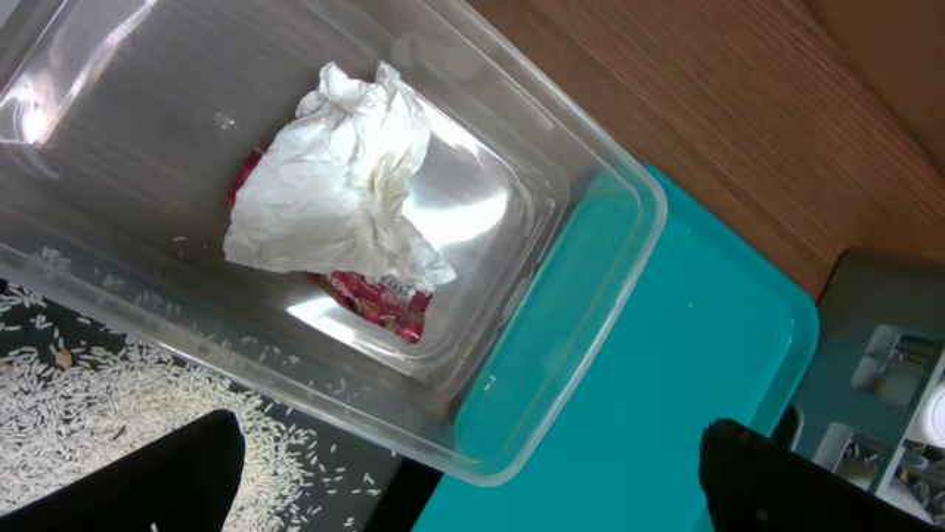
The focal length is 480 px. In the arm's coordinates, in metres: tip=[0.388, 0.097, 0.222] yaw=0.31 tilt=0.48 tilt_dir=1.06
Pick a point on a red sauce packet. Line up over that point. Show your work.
Red sauce packet: pixel (386, 302)
Spot straight below the gripper: (356, 284)
Error right in the image ≈ 0.017 m
Error up in the image ≈ -0.012 m
Image right, in the arm's axes = (cos(yaw), sin(yaw)) = (cos(0.31), sin(0.31)) = (0.952, 0.305)
Image up, in the arm's axes = (-sin(yaw), cos(yaw)) = (-0.305, 0.952)
Move = error right × image right + error up × image up = 0.017 × (0.952, 0.305) + (-0.012) × (-0.305, 0.952) = (0.020, -0.006) m
New position = tip + move = (0.388, 0.097) + (0.020, -0.006) = (0.408, 0.091) m
Length of the move = √(0.020² + (-0.006)²) = 0.021 m
Lined up to begin with (within 0.02 m)? 0.021 ≥ 0.02, so no
